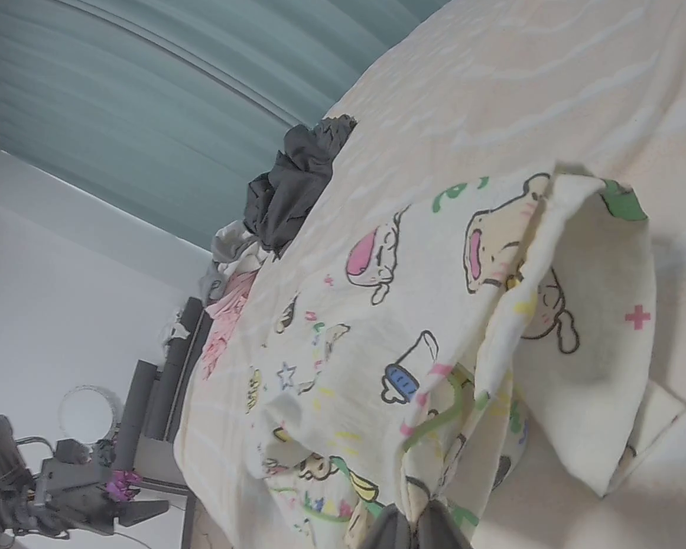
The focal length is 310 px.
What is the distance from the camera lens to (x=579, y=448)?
7.3 cm

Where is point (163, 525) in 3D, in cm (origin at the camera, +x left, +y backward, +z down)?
(161.1, -184.9, 190.5)

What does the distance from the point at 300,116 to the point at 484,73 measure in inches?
61.59

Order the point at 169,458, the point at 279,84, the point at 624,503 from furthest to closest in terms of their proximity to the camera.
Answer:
the point at 169,458
the point at 279,84
the point at 624,503

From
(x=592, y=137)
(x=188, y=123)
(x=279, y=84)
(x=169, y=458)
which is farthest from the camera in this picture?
(x=169, y=458)

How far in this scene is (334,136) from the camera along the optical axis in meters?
0.69

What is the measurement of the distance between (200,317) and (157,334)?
0.39 m

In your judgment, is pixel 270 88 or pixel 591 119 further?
pixel 270 88

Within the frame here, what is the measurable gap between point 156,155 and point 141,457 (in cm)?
223.4

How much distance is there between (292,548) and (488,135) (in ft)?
1.23

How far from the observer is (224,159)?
6.477ft

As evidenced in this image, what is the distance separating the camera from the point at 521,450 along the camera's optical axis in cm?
9.2

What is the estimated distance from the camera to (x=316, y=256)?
1.444 ft

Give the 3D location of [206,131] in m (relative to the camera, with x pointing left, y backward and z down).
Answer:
(0.839, -1.809, -0.882)

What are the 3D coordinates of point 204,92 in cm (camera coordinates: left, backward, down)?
(77.7, -158.4, -101.2)

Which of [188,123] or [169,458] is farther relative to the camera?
[169,458]

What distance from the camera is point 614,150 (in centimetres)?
12.2

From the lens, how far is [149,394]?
214.8cm

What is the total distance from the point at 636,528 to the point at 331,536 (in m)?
0.14

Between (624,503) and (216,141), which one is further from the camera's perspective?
(216,141)

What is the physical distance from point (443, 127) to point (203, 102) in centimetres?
181.7

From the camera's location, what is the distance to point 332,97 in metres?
1.54

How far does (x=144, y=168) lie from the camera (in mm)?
2078
